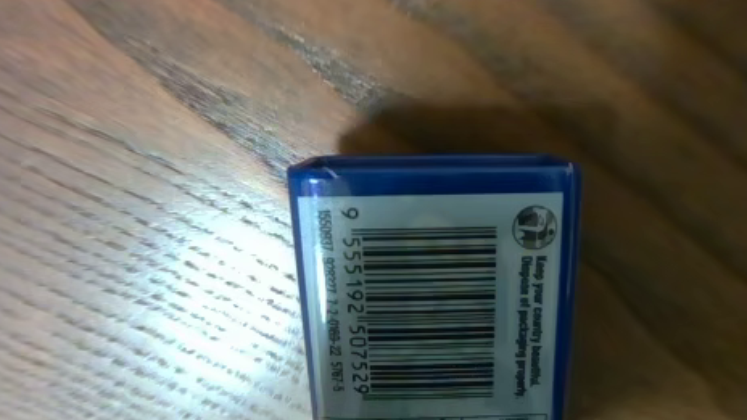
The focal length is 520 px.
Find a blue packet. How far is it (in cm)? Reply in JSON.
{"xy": [435, 235], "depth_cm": 6.8}
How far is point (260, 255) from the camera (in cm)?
9.6
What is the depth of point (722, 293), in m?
0.097
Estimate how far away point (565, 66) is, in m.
0.084
